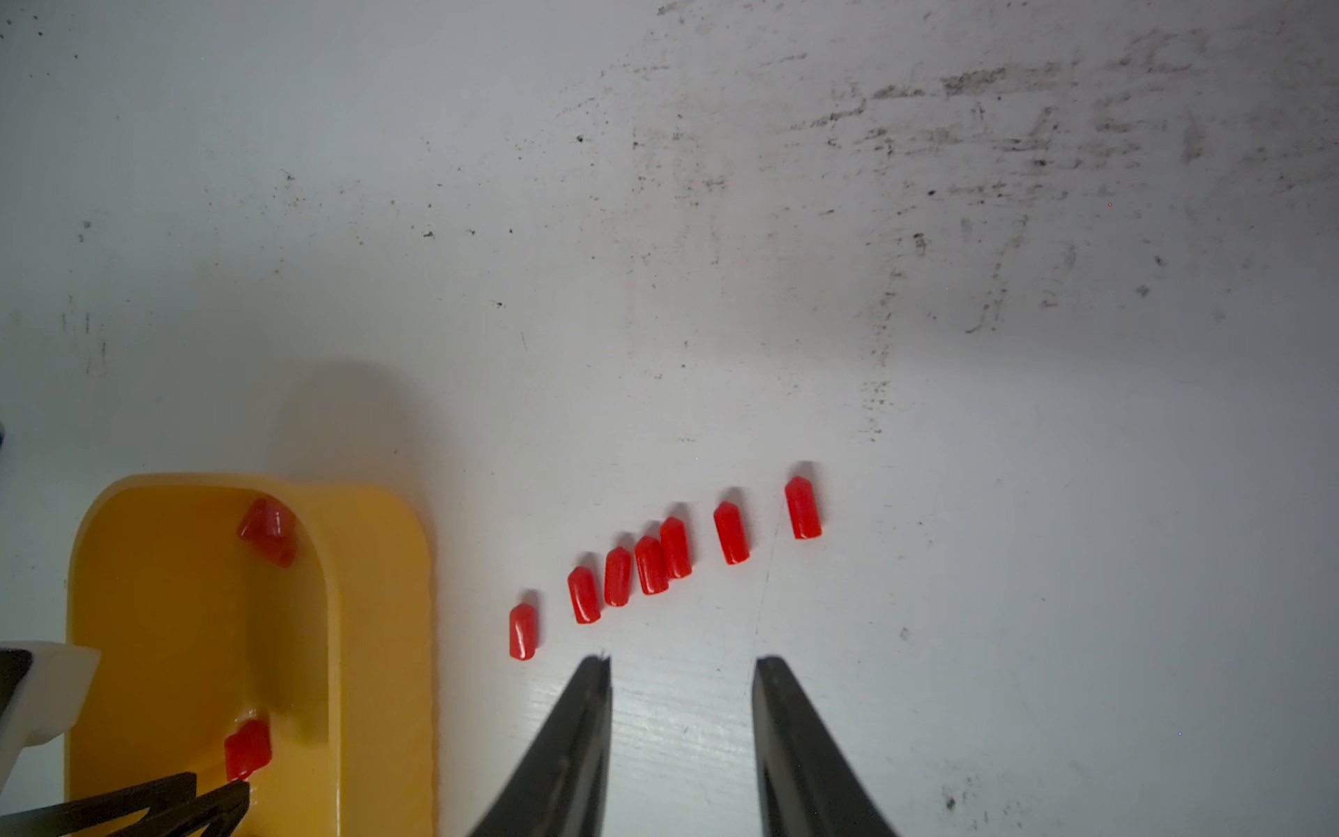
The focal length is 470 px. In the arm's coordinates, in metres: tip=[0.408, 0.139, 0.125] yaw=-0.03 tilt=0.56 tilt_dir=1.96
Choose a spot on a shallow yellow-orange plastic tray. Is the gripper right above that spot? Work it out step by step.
Shallow yellow-orange plastic tray: pixel (230, 637)
Going straight down, the gripper lands at: (735, 554)
Error right in the image ~ -0.296 m
Error up in the image ~ -0.066 m
Image right, in the arm's axes = (cos(yaw), sin(yaw)) = (cos(-0.03), sin(-0.03)) = (1.000, -0.030)
Image up, in the arm's axes = (-sin(yaw), cos(yaw)) = (0.030, 1.000)
Move = error right * image right + error up * image up = -0.296 * (1.000, -0.030) + (-0.066) * (0.030, 1.000) = (-0.298, -0.057) m
New position = tip + move = (0.408, 0.139) + (-0.298, -0.057) = (0.110, 0.082) m
Length of the move = sqrt((-0.298)**2 + (-0.057)**2) = 0.303 m
Lined up (within 0.02 m)? 0.303 >= 0.02, so no
